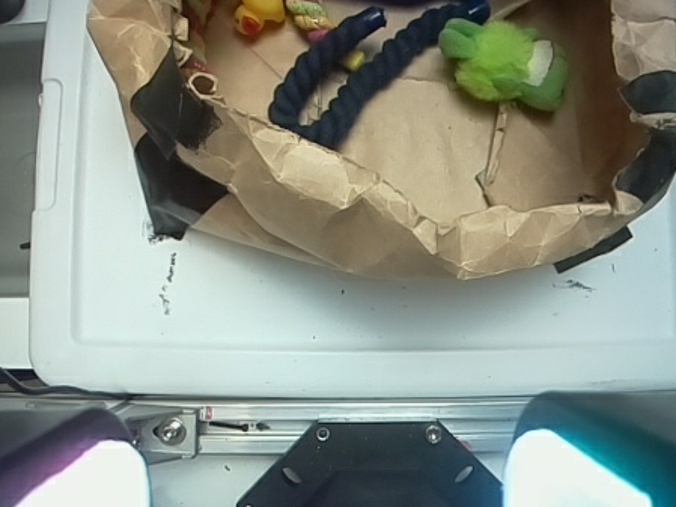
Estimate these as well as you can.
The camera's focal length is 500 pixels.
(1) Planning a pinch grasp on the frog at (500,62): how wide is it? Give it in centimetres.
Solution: 4.7 cm
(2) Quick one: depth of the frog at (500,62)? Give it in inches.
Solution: 10.8 in
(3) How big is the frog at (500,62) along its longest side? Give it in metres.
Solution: 0.071 m
